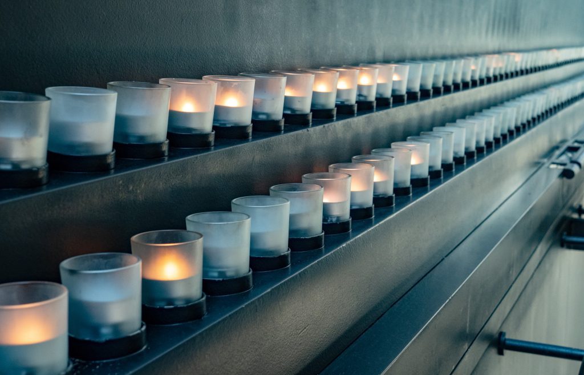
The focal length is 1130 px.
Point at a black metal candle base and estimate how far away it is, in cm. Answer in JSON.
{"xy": [107, 346], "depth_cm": 84.7}
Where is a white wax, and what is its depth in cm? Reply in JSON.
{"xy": [190, 121], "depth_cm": 106.0}
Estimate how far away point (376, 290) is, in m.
1.387
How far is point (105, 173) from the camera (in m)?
0.923
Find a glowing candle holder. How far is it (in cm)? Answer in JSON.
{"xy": [104, 305], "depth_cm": 84.7}
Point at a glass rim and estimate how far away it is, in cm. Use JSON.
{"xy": [100, 271], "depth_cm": 84.0}
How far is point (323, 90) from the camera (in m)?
1.357
